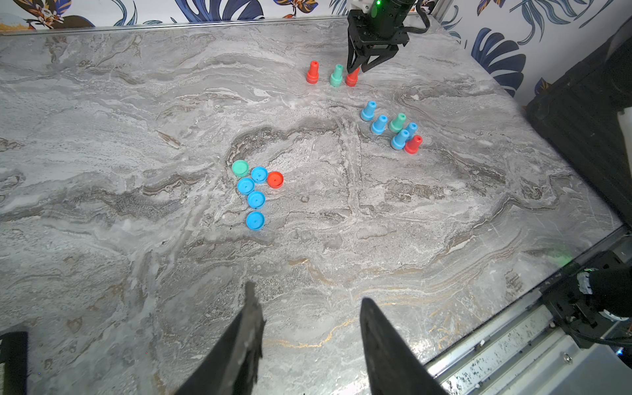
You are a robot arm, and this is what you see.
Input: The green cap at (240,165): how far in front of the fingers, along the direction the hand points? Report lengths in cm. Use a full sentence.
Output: Counting only the direction the gripper points, the green cap at (240,165) is ahead of the jaw tips by 27.2 centimeters.
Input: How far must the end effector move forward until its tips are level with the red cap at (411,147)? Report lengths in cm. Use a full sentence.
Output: The approach depth from the fingertips to the red cap at (411,147) is about 34.3 centimeters.
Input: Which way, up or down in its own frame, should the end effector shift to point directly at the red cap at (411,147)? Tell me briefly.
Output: Shift down.
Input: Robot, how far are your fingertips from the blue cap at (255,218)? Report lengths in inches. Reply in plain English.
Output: Straight-line range from the fingertips to the blue cap at (255,218): 9.6 inches.
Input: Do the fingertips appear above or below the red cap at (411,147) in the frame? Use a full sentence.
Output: In the frame, the fingertips are below the red cap at (411,147).
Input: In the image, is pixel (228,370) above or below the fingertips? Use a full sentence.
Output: Pixel (228,370) appears below the fingertips in the image.
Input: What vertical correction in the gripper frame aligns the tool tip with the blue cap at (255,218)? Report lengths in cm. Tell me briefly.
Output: You'd move 9.8 centimeters down.
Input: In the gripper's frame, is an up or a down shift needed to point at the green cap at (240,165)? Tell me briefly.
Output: Go down.
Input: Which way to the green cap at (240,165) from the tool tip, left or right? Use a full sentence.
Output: Measured against the claw, the green cap at (240,165) lies left.
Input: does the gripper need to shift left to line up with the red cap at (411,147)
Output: Nope
